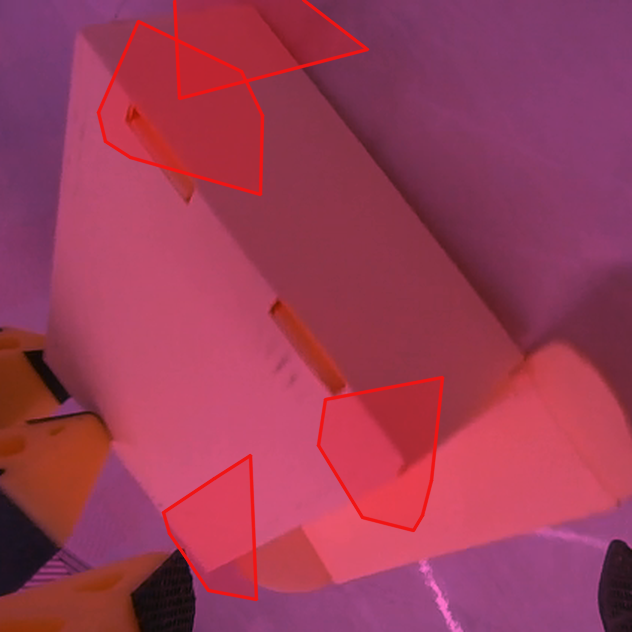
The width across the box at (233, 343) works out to 152 millimeters.
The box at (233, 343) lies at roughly 124 millimeters from the camera.
